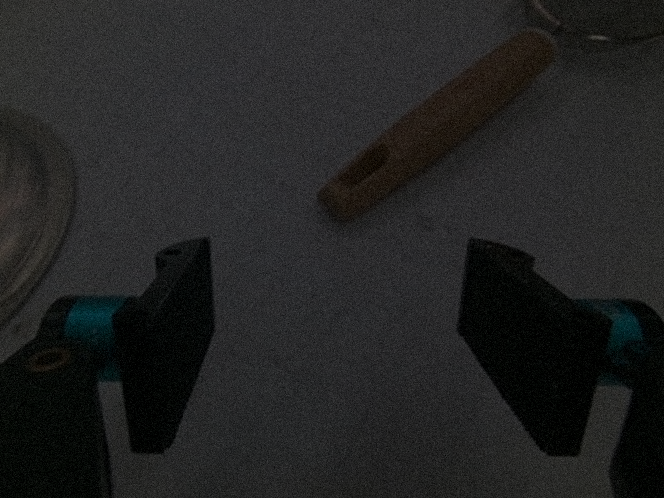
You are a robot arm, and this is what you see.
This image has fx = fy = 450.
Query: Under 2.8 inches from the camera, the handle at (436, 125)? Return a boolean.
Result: false
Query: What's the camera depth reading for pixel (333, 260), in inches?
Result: 6.3
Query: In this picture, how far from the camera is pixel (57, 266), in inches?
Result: 6.3
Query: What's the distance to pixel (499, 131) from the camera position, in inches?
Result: 7.7
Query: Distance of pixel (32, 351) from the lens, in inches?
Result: 2.5
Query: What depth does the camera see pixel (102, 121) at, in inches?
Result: 7.9
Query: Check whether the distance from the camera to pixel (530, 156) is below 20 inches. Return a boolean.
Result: true
